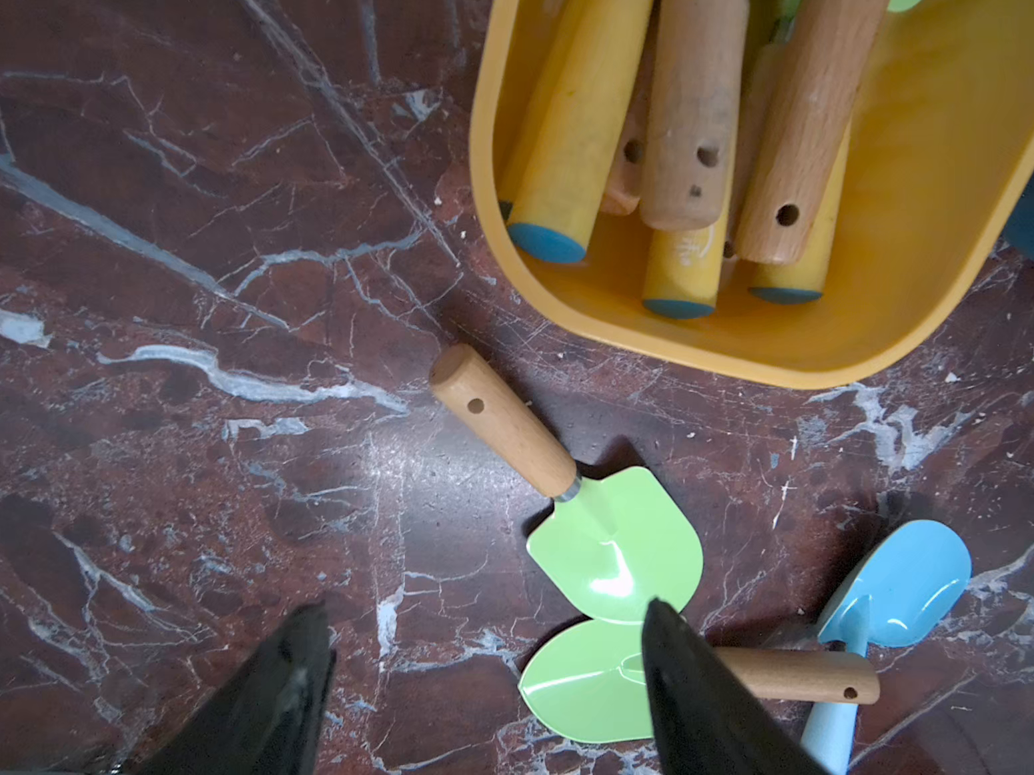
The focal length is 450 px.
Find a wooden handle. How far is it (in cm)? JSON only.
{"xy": [469, 387], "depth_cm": 16.5}
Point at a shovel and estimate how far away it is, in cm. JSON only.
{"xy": [616, 548], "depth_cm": 22.8}
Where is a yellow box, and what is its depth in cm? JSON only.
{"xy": [976, 67], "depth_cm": 14.8}
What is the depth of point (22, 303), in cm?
17.6
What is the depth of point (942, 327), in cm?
22.1
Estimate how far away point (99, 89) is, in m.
0.159
